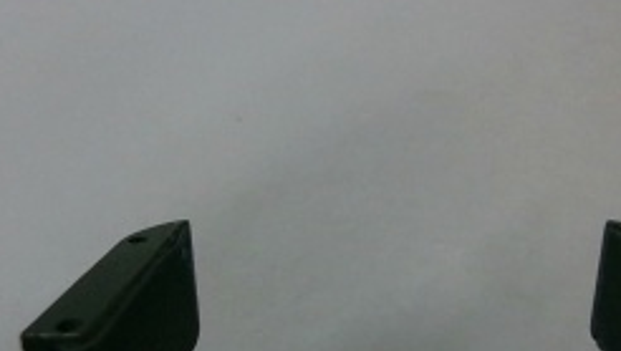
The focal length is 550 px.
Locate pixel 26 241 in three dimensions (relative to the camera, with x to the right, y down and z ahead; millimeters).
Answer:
(-89, 21, 178)

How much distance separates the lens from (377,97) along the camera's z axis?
18.2 cm

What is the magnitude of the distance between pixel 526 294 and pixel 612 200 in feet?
0.121

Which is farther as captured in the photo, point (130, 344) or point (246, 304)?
point (246, 304)

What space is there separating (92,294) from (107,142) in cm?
12.7

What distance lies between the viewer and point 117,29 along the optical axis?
22.1 centimetres

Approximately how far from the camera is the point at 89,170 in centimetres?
18.8

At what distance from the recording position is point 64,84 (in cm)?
21.0

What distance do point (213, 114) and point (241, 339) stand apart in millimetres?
78

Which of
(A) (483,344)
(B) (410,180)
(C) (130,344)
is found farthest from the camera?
(B) (410,180)

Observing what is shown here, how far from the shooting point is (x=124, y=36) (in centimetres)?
21.8

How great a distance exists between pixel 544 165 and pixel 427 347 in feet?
0.210

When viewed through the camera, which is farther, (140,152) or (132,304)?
(140,152)

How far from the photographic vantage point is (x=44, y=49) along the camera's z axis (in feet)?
0.729

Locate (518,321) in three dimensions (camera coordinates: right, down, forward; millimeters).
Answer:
(55, 39, 138)

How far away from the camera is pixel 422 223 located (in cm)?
15.7

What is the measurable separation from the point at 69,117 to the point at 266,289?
0.329ft

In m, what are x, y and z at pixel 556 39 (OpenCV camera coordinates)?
(0.082, -0.045, 0.179)

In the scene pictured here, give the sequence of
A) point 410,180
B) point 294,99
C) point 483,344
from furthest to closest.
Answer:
point 294,99 → point 410,180 → point 483,344

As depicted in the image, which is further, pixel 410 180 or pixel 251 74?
pixel 251 74

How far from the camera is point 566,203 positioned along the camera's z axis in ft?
0.492

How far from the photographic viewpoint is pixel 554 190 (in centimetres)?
15.3

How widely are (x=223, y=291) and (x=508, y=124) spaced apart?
10.0 cm
